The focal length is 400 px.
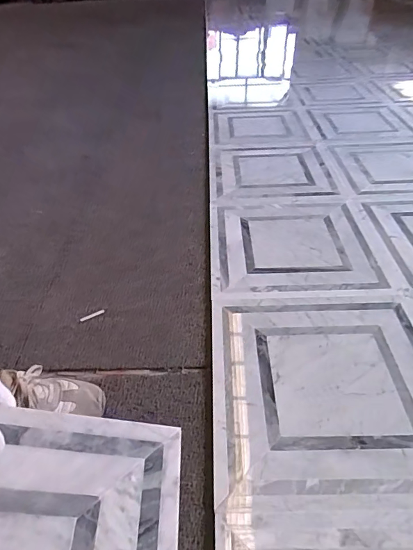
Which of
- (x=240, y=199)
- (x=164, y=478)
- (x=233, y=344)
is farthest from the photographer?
(x=240, y=199)

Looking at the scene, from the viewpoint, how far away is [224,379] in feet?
2.196

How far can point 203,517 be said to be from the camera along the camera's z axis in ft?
1.712

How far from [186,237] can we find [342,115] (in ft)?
3.682

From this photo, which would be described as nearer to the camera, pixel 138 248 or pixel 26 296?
pixel 26 296

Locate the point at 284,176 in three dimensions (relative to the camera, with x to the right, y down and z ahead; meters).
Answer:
(0.249, -0.314, 1.266)

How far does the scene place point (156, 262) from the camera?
966mm

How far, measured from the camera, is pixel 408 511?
1.682 feet

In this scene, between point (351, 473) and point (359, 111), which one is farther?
point (359, 111)

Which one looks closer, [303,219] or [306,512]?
[306,512]

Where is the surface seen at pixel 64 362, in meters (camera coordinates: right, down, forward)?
(-0.258, 0.159, 0.720)

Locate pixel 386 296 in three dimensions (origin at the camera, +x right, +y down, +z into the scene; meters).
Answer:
(0.372, 0.044, 0.819)

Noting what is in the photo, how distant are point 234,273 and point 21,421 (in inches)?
21.82

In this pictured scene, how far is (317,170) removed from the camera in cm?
128.6

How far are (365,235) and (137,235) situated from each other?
0.593m

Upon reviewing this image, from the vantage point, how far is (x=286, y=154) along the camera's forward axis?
1.411m

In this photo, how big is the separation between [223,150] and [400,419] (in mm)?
1120

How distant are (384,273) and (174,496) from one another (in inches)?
26.18

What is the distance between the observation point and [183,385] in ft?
2.221

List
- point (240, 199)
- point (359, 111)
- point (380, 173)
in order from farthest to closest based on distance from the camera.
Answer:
point (359, 111) > point (380, 173) > point (240, 199)

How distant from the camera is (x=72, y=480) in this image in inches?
15.75

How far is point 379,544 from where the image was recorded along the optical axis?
485 mm

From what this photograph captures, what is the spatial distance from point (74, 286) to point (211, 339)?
34.9 cm
